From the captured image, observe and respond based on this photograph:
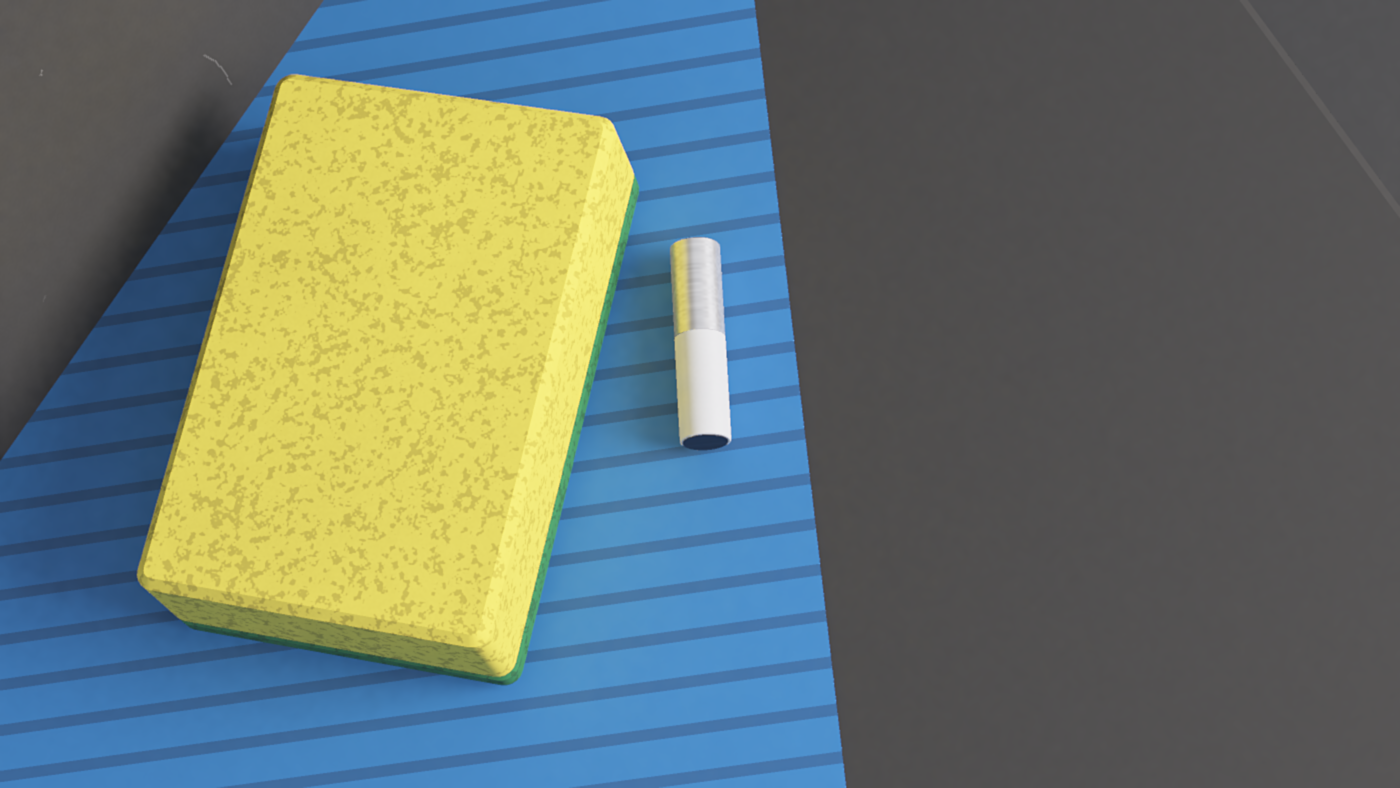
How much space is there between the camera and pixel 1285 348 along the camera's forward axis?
0.64m

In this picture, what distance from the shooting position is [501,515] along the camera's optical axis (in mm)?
619

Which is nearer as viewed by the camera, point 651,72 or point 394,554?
point 394,554

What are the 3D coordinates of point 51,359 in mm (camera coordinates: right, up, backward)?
(-139, 7, -674)

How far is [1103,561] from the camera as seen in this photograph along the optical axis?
63.1cm

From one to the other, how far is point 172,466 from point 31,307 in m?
0.05

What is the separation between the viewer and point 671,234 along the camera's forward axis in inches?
26.37

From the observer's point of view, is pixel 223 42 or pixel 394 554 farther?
pixel 223 42

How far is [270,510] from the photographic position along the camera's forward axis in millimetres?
627

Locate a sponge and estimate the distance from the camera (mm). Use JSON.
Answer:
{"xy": [394, 378], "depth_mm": 633}

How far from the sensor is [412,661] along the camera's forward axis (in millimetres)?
637

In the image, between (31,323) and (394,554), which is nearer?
(394,554)

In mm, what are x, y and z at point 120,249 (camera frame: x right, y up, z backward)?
(-125, 31, -677)

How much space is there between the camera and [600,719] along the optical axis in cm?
63.6

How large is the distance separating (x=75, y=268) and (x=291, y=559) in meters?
0.09

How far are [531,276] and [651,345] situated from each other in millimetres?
38

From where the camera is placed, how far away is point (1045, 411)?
2.112 feet

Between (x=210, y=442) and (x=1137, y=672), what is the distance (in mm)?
191
